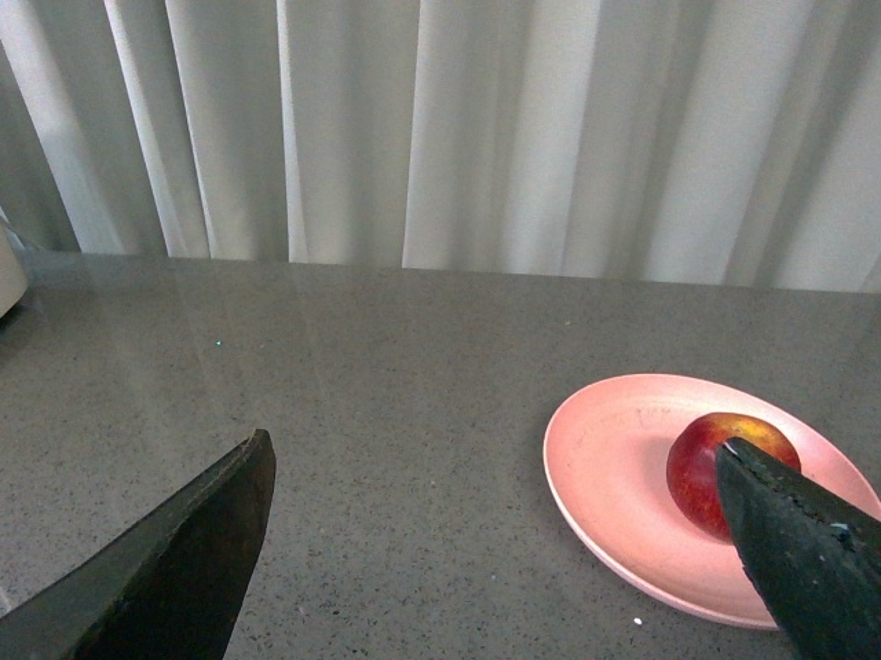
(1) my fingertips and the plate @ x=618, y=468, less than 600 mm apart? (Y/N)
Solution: Y
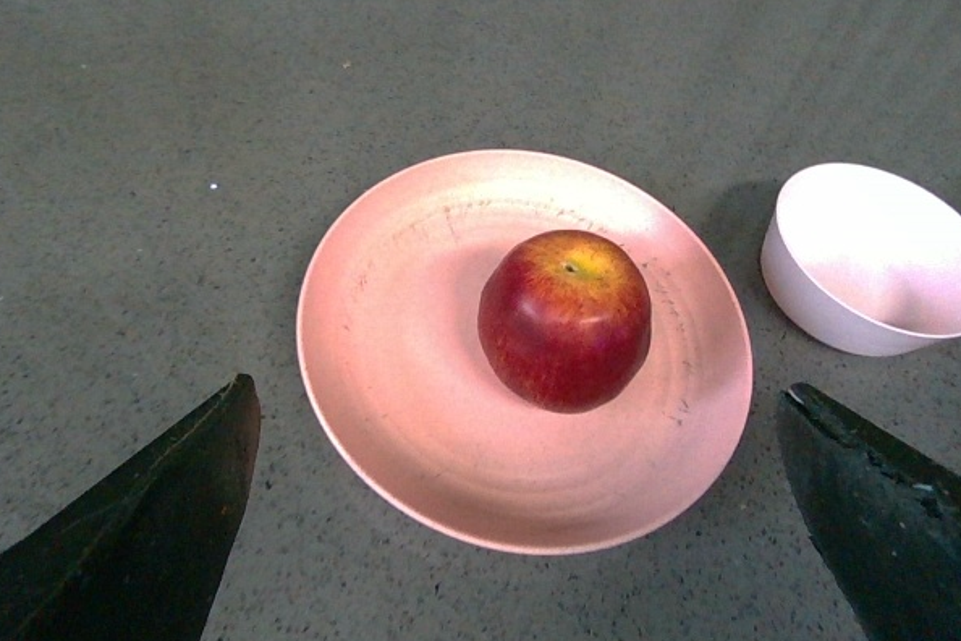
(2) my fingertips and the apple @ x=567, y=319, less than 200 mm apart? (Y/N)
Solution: Y
